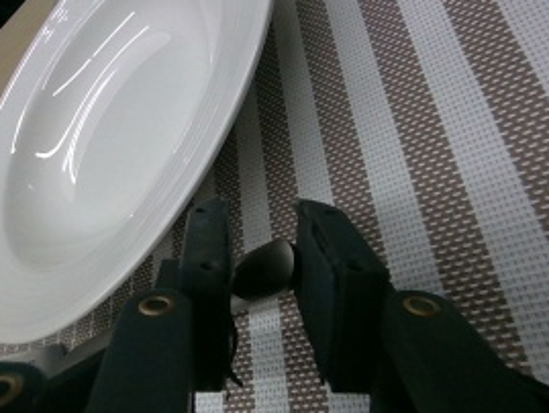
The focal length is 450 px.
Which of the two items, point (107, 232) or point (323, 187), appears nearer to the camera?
point (323, 187)

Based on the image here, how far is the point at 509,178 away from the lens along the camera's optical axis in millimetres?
107

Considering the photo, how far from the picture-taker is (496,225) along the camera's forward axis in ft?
0.346

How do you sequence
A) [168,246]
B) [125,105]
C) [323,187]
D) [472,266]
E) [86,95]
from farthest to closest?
[86,95] → [125,105] → [168,246] → [323,187] → [472,266]

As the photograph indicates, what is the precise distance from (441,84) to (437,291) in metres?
0.056

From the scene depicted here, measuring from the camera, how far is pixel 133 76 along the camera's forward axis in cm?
22.6

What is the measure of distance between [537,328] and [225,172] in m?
0.106

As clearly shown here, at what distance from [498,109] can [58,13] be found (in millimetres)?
244

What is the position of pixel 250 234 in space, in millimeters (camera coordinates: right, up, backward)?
(-8, -9, -147)

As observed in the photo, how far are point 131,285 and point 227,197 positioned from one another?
5.6 centimetres

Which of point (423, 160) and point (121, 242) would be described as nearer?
point (423, 160)

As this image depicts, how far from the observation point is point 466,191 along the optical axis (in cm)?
11.2

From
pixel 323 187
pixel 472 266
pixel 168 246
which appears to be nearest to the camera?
pixel 472 266

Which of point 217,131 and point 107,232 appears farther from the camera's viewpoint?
point 107,232

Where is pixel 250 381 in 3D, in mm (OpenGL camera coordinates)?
(-7, -50, -127)

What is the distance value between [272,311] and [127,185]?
0.328 feet

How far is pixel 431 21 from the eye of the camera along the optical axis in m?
0.135

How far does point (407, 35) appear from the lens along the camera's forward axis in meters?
0.139

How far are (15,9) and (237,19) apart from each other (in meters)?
1.754

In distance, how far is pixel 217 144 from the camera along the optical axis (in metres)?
0.120

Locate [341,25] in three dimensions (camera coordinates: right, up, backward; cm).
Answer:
(2.3, 6.3, -15.7)

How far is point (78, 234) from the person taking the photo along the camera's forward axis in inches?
7.81

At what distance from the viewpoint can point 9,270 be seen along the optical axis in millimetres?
180
